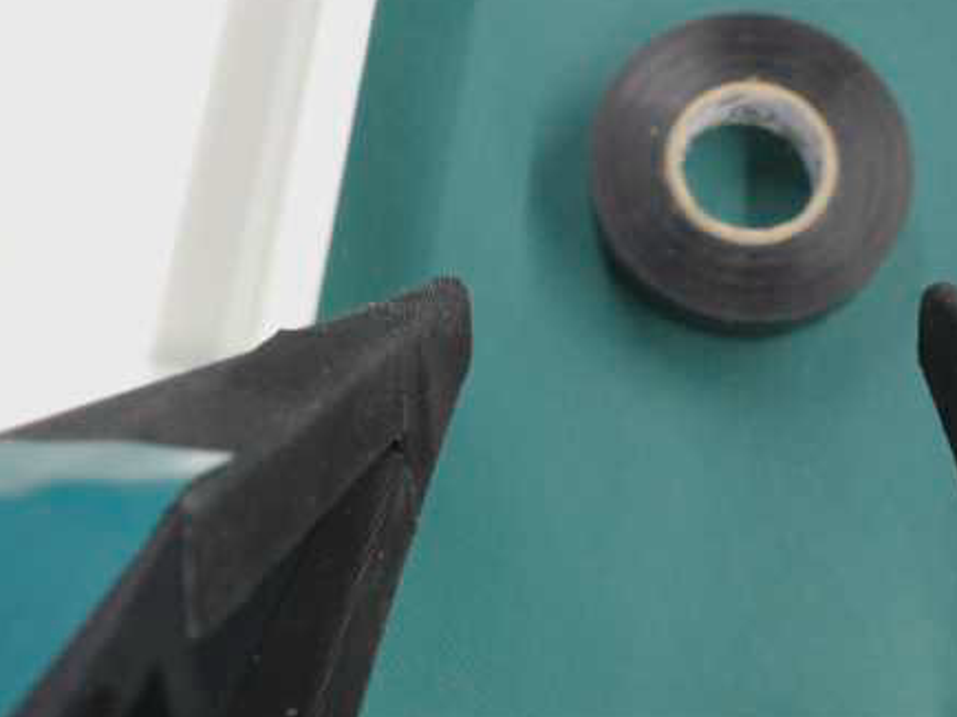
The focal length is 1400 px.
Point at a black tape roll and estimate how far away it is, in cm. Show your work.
Pixel: (777, 73)
Opposite edges: (594, 172), (911, 172)
Apparent size = 911 - 594 = 317 px
Physical size ≈ 6.8 cm
Depth = focal length * physical size / apparent size = 1400 * 6.8 / 317 = 30.0 cm
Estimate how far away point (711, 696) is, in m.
0.285
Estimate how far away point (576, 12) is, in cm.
32.5
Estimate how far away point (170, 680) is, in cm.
9.3
